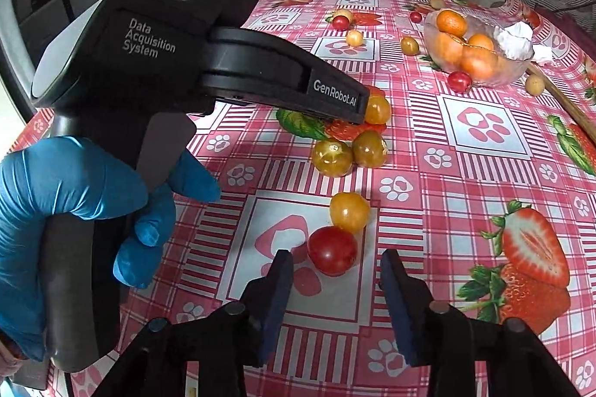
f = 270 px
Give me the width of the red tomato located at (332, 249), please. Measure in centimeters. 2.2
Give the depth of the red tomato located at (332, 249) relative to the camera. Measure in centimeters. 11.3
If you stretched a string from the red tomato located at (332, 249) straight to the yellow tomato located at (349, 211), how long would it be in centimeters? 2.1
